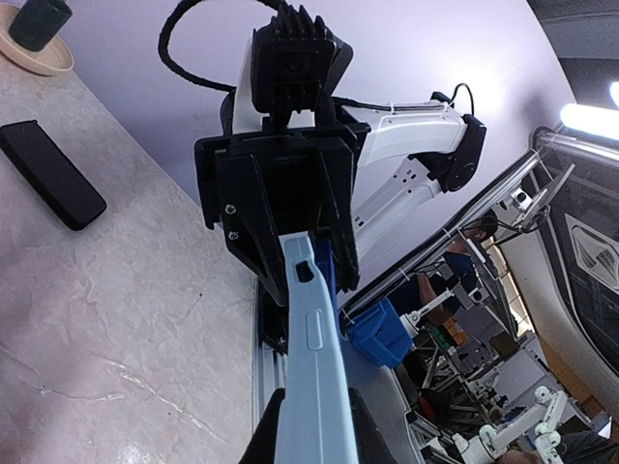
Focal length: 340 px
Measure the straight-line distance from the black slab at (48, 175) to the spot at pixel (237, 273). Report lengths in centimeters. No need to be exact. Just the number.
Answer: 35
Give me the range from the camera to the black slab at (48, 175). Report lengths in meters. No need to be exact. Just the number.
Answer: 0.28
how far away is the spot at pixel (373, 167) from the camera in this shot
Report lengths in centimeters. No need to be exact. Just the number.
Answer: 73
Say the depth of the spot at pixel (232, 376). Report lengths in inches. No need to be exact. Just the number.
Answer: 14
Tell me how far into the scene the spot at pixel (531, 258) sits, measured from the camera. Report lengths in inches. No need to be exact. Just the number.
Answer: 170
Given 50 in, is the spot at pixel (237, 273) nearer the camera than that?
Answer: Yes
